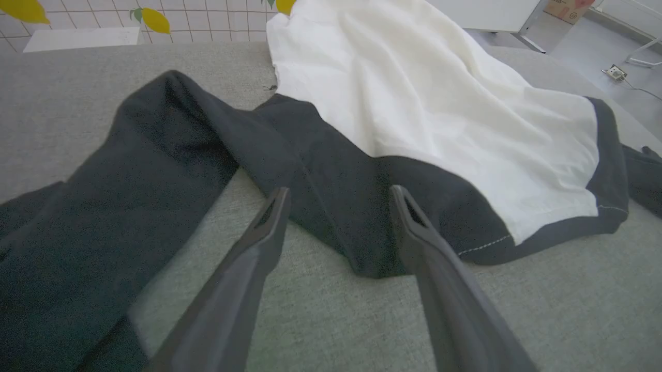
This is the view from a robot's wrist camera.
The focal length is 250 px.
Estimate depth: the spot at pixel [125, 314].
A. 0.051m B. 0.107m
B
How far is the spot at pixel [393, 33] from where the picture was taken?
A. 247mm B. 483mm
A
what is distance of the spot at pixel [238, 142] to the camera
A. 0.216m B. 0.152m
B
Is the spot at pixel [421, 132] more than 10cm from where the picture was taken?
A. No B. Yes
B
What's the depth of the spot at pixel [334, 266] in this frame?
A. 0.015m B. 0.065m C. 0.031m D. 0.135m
D
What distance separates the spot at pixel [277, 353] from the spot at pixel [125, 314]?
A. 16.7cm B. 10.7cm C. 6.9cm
C
